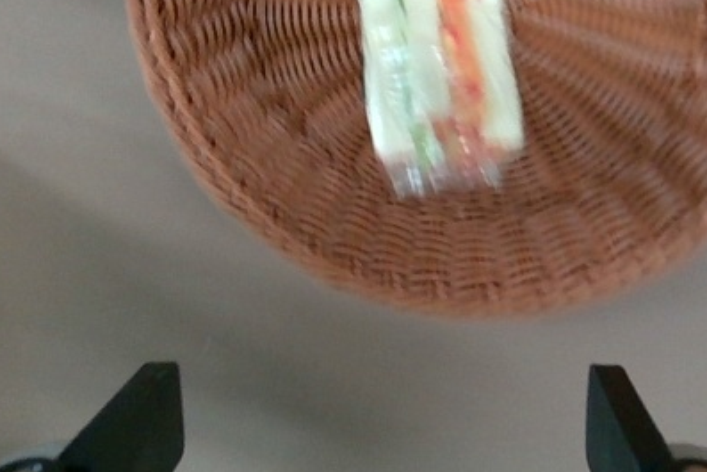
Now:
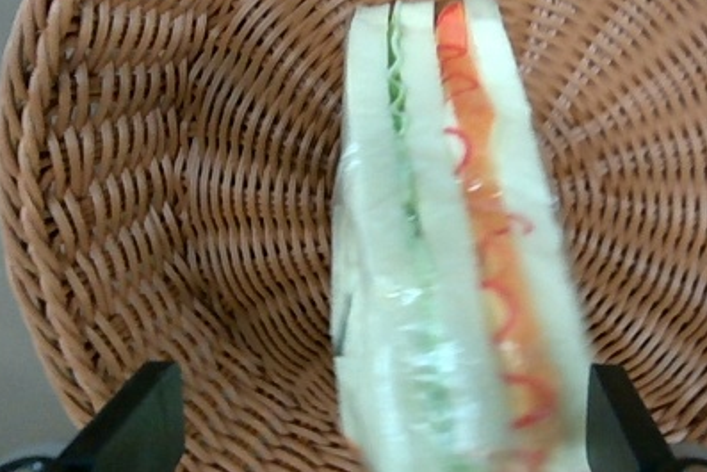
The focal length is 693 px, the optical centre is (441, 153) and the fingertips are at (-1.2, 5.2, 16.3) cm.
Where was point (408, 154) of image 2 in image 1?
out of view
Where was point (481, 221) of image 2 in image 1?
out of view
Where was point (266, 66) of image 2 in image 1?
out of view
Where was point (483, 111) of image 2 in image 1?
out of view
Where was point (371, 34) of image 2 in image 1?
out of view
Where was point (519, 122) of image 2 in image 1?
out of view
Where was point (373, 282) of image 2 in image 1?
[369, 33]
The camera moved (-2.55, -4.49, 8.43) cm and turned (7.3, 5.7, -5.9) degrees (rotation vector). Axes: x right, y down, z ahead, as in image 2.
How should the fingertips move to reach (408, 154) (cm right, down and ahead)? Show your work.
In image 1: out of view, so can't triangulate
Depth ≈ 18.1 cm
Right of the camera = (x - centre x) * depth / focal length = (408 - 441) * 18.1 / 693 = -0.9 cm
Down from the camera = (y - centre y) * depth / focal length = (154 - 153) * 18.1 / 693 = 0.0 cm
Offset = (right, down, depth) - fingertips = (-0.9, 0.0, 18.1) - (-1.2, 5.2, 16.3) = (0.3, -5.2, 1.8) cm
Is that point where the fingertips would close? no
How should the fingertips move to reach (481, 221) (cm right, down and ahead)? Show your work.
In image 1: out of view, so can't triangulate
Depth ≈ 16.9 cm
Right of the camera = (x - centre x) * depth / focal length = (481 - 441) * 16.9 / 693 = 1.0 cm
Down from the camera = (y - centre y) * depth / focal length = (221 - 153) * 16.9 / 693 = 1.7 cm
Offset = (right, down, depth) - fingertips = (1.0, 1.7, 16.9) - (-1.2, 5.2, 16.3) = (2.2, -3.5, 0.6) cm
Is that point where the fingertips would close? no
